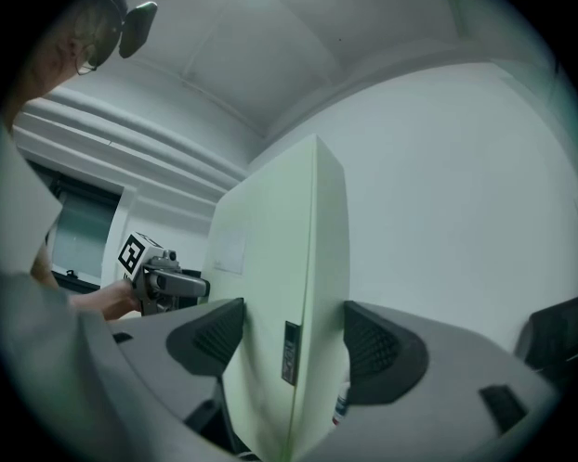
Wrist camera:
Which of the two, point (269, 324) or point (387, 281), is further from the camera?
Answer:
point (387, 281)
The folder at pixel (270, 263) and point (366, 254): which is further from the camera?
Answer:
point (366, 254)
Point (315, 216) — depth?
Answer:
7.6 centimetres
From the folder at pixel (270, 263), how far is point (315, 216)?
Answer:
3.9 centimetres
